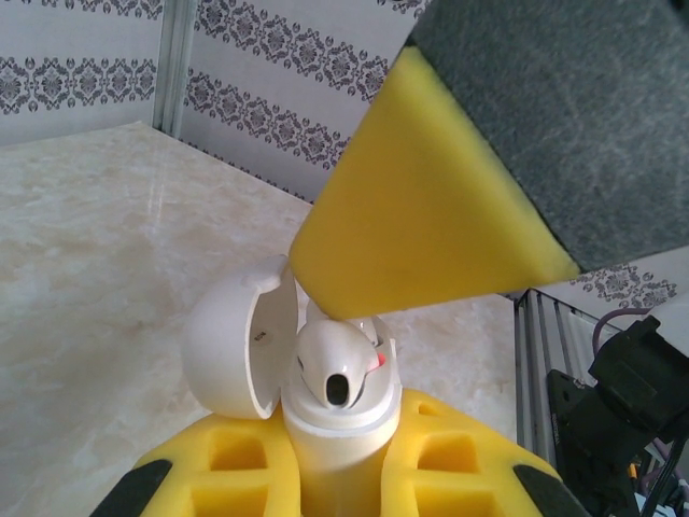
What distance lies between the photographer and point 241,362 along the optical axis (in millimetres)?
62

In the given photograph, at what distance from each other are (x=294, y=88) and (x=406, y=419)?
0.720 m

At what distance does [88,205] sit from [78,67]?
0.255 meters

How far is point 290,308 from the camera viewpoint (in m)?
0.084

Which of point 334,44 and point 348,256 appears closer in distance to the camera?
point 348,256

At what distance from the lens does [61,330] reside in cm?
34.6

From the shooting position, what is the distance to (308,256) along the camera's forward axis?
0.069m

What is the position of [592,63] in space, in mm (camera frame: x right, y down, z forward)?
(25, -20, 41)

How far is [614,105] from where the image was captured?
1.63 inches

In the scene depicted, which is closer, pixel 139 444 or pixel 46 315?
pixel 139 444

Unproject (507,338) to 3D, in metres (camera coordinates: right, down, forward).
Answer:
(0.225, 0.101, 0.557)

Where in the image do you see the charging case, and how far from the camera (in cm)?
(338, 428), 6.5 cm

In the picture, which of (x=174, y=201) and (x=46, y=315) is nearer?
(x=46, y=315)

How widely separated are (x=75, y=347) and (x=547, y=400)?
0.477 metres

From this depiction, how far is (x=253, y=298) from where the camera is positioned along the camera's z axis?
70 mm

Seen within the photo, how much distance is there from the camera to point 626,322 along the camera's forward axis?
0.673m

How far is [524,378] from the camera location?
501 mm

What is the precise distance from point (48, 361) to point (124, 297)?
0.299 feet
